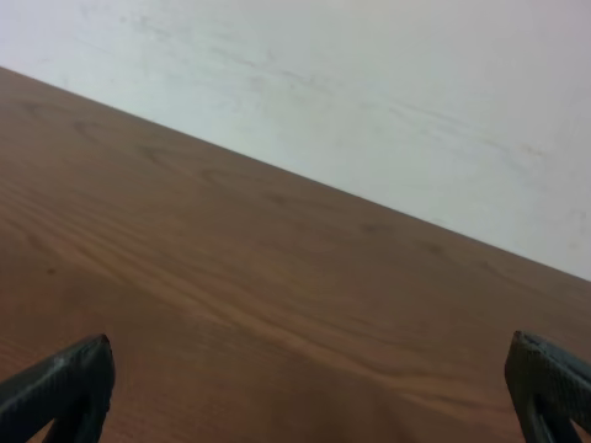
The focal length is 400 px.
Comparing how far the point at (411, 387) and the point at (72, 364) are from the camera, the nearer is the point at (72, 364).
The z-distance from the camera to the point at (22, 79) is 66.8 cm.
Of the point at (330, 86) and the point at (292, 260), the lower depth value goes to the point at (292, 260).
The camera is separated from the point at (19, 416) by 6.8 cm.
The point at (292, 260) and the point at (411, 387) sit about 17.4 cm from each other.
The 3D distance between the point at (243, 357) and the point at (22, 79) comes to 64.5 cm.
